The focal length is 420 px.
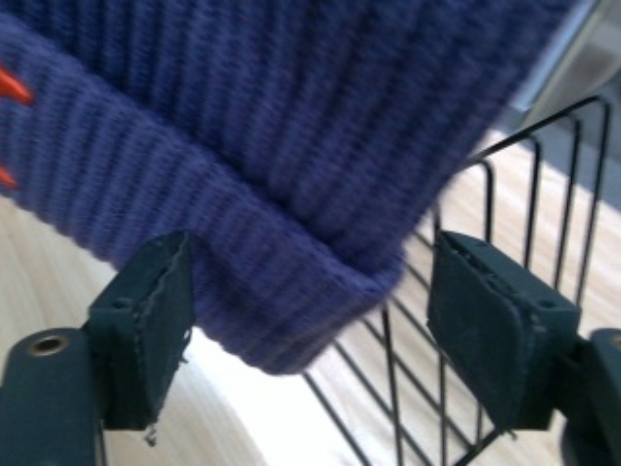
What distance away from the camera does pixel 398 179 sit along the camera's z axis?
0.306 feet

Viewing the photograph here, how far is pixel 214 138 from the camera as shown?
0.107 metres

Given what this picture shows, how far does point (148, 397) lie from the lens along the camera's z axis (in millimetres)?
66

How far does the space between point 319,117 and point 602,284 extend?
37.6 centimetres

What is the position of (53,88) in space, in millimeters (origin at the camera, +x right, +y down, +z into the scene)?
(-70, -39, 109)

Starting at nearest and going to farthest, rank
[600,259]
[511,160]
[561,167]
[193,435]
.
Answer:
1. [193,435]
2. [600,259]
3. [511,160]
4. [561,167]

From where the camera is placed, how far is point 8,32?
104 mm

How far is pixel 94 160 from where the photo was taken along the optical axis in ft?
0.383

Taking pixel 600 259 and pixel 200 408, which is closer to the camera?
pixel 200 408

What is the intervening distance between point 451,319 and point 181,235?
0.060m

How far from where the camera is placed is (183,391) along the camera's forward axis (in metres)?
0.278

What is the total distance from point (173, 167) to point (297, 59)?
0.045 m

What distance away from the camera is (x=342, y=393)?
29.1 centimetres

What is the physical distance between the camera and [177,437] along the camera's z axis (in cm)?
26.1

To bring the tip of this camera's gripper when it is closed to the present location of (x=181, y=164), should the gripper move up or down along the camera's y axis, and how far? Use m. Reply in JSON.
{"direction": "up", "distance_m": 0.024}

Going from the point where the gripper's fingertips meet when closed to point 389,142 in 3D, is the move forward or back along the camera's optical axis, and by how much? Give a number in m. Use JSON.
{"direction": "back", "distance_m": 0.023}

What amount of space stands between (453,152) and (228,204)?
0.055m

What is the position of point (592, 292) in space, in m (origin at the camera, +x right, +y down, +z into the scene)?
(0.232, 0.049, 0.366)

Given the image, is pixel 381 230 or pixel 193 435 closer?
pixel 381 230

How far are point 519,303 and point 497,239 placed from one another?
1.121ft

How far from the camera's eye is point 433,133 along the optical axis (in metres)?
0.086

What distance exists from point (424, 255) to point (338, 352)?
0.118 meters

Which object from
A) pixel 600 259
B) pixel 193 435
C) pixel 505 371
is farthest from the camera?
pixel 600 259

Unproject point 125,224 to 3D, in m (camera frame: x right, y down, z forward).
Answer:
(-0.057, -0.003, 0.126)

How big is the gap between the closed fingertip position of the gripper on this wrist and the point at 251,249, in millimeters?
16

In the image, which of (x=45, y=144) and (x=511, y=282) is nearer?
(x=511, y=282)

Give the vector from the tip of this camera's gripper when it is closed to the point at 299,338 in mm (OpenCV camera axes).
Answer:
(-3, 24, 8)
